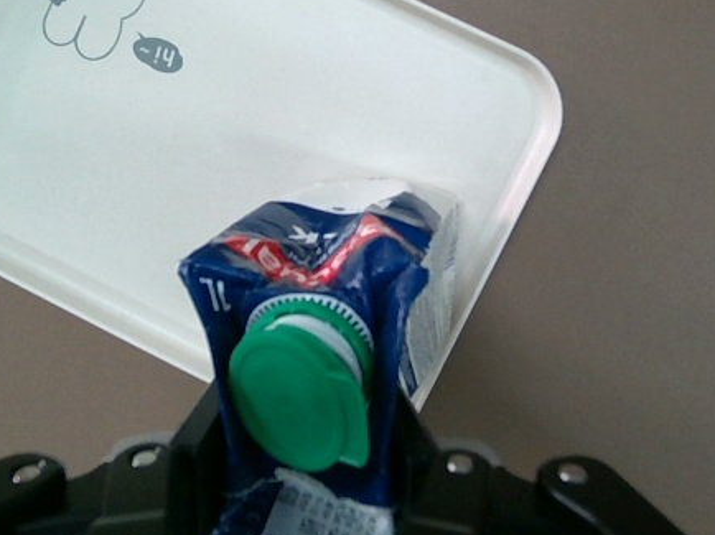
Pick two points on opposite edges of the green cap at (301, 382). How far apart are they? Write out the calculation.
Physical span ~ 2.7 cm
Edge pixels: (229, 380), (367, 385)
Span in the image = sqrt((367 - 229)**2 + (385 - 380)**2) = 138 px
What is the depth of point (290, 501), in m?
0.126
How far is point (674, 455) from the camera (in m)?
0.323
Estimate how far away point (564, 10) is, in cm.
31.8
